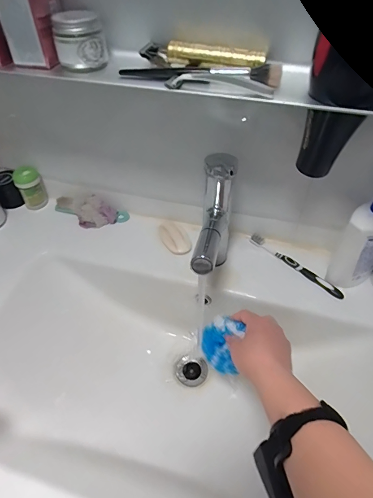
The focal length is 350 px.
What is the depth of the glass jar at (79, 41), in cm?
42.8
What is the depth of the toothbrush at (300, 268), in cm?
59.8
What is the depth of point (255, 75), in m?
0.39
